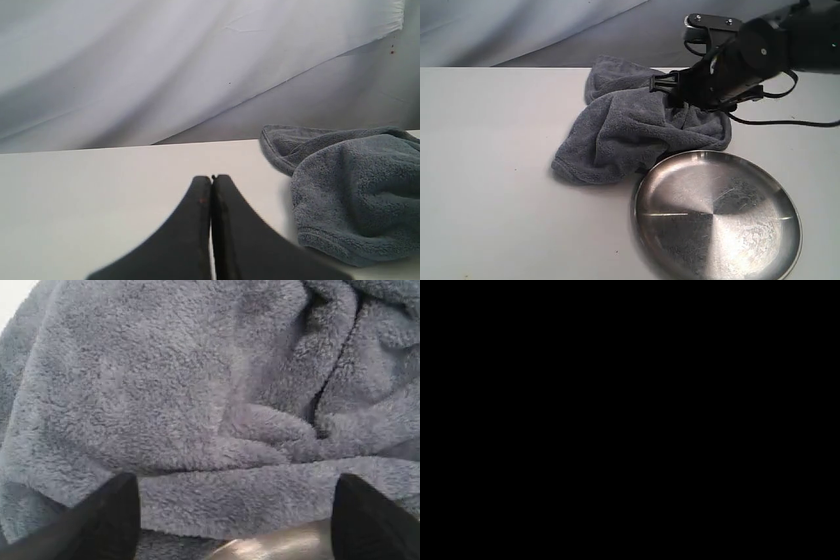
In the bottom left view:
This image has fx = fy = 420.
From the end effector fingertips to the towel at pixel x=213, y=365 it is 0.095 metres.
